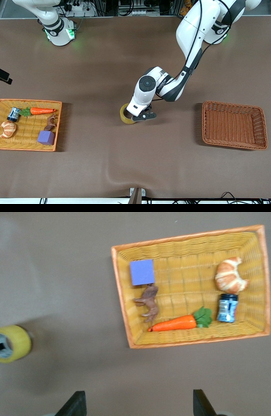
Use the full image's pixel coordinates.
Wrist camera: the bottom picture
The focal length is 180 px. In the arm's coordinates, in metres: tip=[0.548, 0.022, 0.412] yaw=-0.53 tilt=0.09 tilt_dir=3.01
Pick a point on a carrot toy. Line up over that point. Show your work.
Carrot toy: at (175, 324)
Going straight down, the gripper lands at: (158, 326)
Error right in the image ≈ 0.048 m
Error up in the image ≈ 0.007 m
Image right, in the arm's axes = (cos(yaw), sin(yaw)) = (cos(-0.53), sin(-0.53)) = (0.863, -0.506)
Image up, in the arm's axes = (-sin(yaw), cos(yaw)) = (0.506, 0.863)
Move = error right × image right + error up × image up = 0.048 × (0.863, -0.506) + 0.007 × (0.506, 0.863) = (0.045, -0.018) m
New position = tip + move = (0.548, 0.022) + (0.045, -0.018) = (0.593, 0.004) m
Distance to move = √(0.045² + (-0.018)²) = 0.048 m
Lined up already (within 0.02 m)? 0.048 ≥ 0.02, so no
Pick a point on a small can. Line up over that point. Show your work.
Small can: at (227, 308)
Going straight down, the gripper lands at: (158, 326)
Error right in the image ≈ 0.193 m
Error up in the image ≈ 0.055 m
Image right, in the arm's axes = (cos(yaw), sin(yaw)) = (cos(-0.53), sin(-0.53)) = (0.863, -0.506)
Image up, in the arm's axes = (-sin(yaw), cos(yaw)) = (0.506, 0.863)
Move = error right × image right + error up × image up = 0.193 × (0.863, -0.506) + 0.055 × (0.506, 0.863) = (0.194, -0.050) m
New position = tip + move = (0.548, 0.022) + (0.194, -0.050) = (0.742, -0.028) m
Distance to move = √(0.194² + (-0.050)²) = 0.200 m
Lined up already (within 0.02 m)? 0.200 ≥ 0.02, so no
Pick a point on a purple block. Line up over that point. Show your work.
Purple block: at (142, 271)
Going straight down, the gripper lands at: (158, 326)
Error right in the image ≈ -0.040 m
Error up in the image ≈ 0.153 m
Image right, in the arm's axes = (cos(yaw), sin(yaw)) = (cos(-0.53), sin(-0.53)) = (0.863, -0.506)
Image up, in the arm's axes = (-sin(yaw), cos(yaw)) = (0.506, 0.863)
Move = error right × image right + error up × image up = -0.040 × (0.863, -0.506) + 0.153 × (0.506, 0.863) = (0.043, 0.152) m
New position = tip + move = (0.548, 0.022) + (0.043, 0.152) = (0.591, 0.174) m
Distance to move = √(0.043² + 0.152²) = 0.158 m
Lined up already (within 0.02 m)? 0.158 ≥ 0.02, so no
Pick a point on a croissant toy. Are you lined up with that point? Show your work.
Croissant toy: at (231, 276)
Going straight down, the gripper lands at: (158, 326)
Error right in the image ≈ 0.196 m
Error up in the image ≈ 0.140 m
Image right, in the arm's axes = (cos(yaw), sin(yaw)) = (cos(-0.53), sin(-0.53)) = (0.863, -0.506)
Image up, in the arm's axes = (-sin(yaw), cos(yaw)) = (0.506, 0.863)
Move = error right × image right + error up × image up = 0.196 × (0.863, -0.506) + 0.140 × (0.506, 0.863) = (0.240, 0.022) m
New position = tip + move = (0.548, 0.022) + (0.240, 0.022) = (0.788, 0.044) m
Distance to move = √(0.240² + 0.022²) = 0.241 m
Lined up (within 0.02 m)? 0.241 ≥ 0.02, so no
